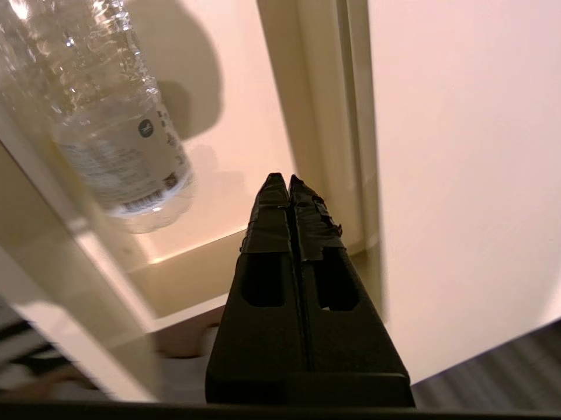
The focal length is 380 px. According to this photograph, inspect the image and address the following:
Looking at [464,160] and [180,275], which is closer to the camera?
[464,160]

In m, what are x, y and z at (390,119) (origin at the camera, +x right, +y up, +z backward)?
(0.050, 0.042, -0.175)

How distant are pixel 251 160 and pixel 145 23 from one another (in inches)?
5.04

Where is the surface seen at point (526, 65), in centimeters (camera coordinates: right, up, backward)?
(11.6, 6.9, -18.4)

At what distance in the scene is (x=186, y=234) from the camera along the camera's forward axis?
340 mm

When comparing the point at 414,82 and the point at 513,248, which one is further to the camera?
the point at 513,248

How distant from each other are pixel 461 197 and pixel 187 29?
198 mm

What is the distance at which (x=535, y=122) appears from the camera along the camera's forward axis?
21.0cm

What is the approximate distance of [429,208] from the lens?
22.4 cm

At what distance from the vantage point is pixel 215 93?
0.266 metres

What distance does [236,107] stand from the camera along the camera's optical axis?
0.909 feet

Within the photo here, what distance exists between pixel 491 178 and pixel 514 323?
224 millimetres

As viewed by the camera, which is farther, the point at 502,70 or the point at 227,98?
the point at 227,98

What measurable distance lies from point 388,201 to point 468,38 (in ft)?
0.277

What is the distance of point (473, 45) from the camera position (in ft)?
0.547

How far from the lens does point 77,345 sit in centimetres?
20.5

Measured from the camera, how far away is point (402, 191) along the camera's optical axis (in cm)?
20.7

